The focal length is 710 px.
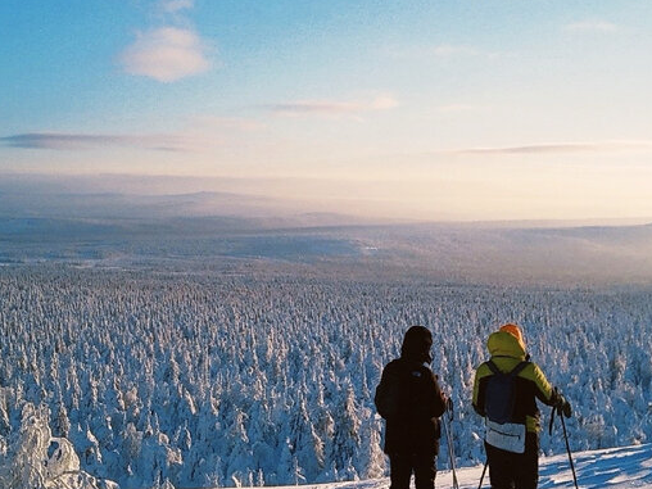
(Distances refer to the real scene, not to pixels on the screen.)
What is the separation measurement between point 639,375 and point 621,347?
5.94 metres

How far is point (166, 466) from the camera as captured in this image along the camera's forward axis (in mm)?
39765

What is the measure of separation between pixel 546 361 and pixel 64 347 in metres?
50.6

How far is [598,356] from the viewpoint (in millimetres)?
60812

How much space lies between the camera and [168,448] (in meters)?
40.6

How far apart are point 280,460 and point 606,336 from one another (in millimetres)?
42706

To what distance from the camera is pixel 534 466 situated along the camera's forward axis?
20.9ft

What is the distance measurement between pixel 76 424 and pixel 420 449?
1896 inches

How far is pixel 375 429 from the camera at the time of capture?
42583mm

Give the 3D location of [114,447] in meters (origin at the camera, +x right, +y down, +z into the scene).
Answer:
(-13.32, 13.07, 47.00)

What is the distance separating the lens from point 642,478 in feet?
29.2

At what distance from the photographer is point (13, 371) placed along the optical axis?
65.4 metres

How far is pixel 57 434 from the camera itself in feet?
146

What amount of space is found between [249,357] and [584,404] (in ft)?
113

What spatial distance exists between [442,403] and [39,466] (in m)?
21.1

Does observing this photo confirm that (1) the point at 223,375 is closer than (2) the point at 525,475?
No

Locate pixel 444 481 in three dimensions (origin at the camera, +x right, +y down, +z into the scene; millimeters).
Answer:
(1786, 3509, 10401)

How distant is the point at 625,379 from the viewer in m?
56.4

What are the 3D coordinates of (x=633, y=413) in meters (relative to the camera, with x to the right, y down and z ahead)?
(19.25, 10.63, 42.97)
